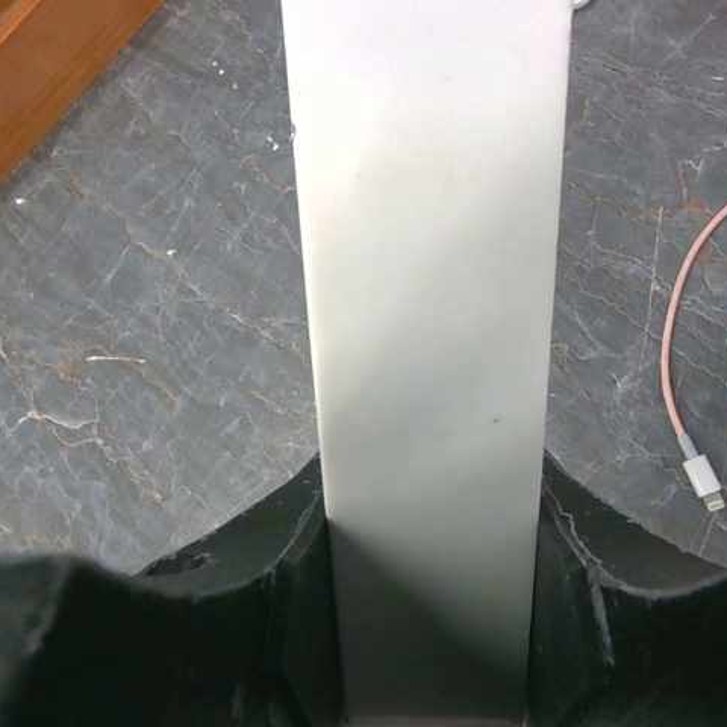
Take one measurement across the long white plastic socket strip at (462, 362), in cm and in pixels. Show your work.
True span ≈ 3.0 cm
Edges: (314, 362), (547, 362)
Span in the image = 547 - 314 = 233 px
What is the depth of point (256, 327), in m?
0.306
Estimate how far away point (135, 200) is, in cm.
33.8
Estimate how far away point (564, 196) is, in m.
0.289
